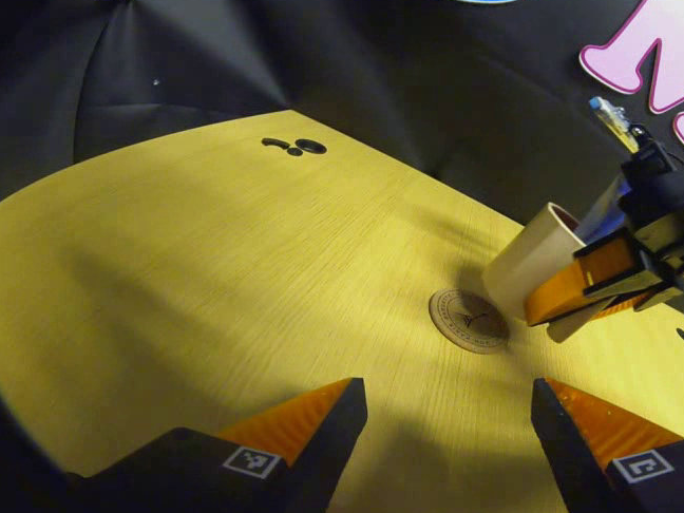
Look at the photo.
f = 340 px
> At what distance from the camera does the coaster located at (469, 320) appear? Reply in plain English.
It's roughly 0.313 m from the lens.
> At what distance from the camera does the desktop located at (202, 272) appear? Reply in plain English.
It's roughly 0.270 m from the lens.
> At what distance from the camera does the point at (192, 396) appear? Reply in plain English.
It's roughly 0.184 m from the lens.
